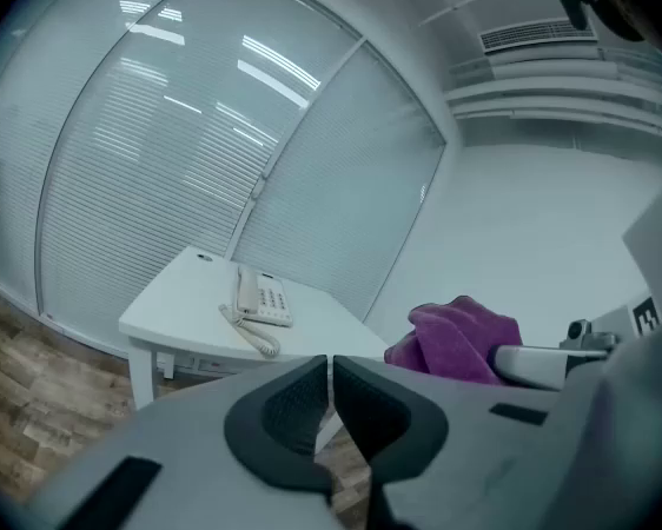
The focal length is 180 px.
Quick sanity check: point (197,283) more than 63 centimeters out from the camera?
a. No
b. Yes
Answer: a. No
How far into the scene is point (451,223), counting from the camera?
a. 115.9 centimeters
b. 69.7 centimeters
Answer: a. 115.9 centimeters
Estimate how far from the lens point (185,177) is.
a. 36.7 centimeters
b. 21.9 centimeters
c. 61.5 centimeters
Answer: c. 61.5 centimeters
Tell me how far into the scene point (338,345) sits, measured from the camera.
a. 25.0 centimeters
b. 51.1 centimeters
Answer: b. 51.1 centimeters
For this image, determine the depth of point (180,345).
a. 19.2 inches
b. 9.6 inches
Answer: b. 9.6 inches
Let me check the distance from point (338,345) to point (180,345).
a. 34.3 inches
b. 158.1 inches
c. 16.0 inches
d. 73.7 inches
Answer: c. 16.0 inches
